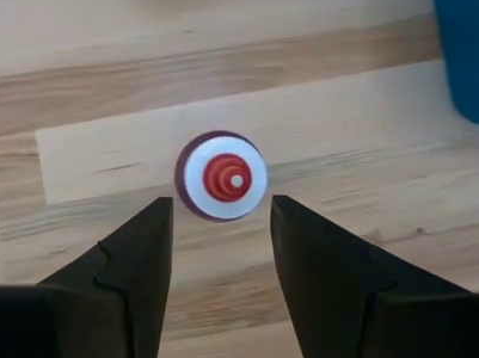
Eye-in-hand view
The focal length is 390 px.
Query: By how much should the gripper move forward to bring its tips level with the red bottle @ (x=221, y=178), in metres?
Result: 0.014 m in the pointing direction.
